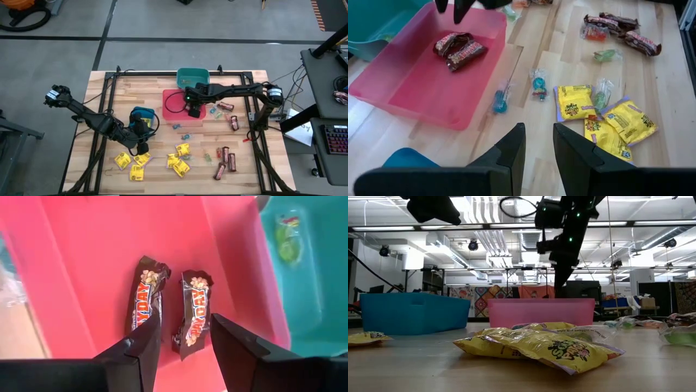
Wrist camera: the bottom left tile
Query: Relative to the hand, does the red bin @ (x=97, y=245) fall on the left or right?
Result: left
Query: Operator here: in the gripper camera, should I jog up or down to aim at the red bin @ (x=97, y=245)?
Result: up
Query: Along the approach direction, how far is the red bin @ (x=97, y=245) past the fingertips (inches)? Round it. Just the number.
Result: 4
